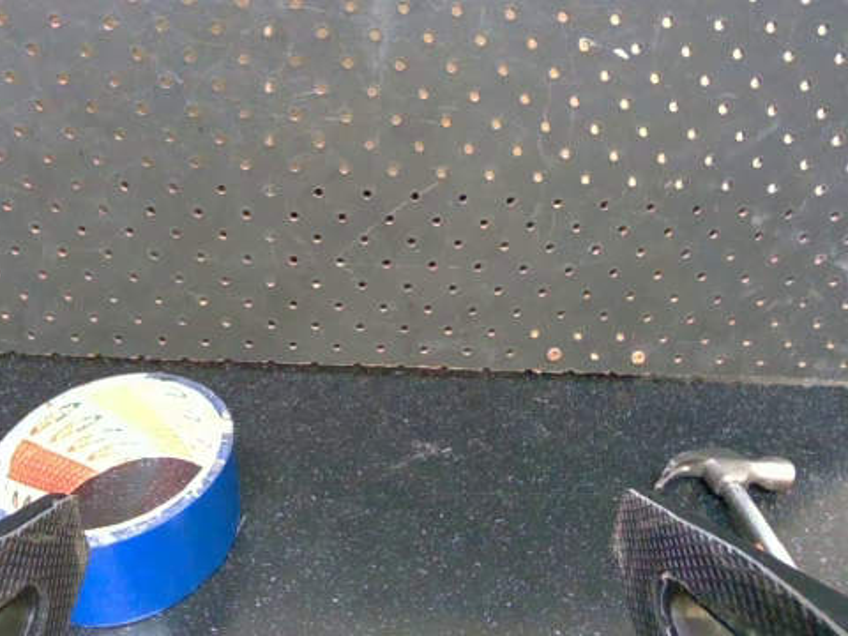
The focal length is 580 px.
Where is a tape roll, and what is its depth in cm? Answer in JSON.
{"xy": [124, 444], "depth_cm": 27.1}
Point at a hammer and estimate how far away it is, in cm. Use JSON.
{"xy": [728, 470], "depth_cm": 27.1}
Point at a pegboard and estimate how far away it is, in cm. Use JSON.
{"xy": [552, 186], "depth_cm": 30.4}
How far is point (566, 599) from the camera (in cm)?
23.1
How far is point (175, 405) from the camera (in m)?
0.247
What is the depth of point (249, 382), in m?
0.335
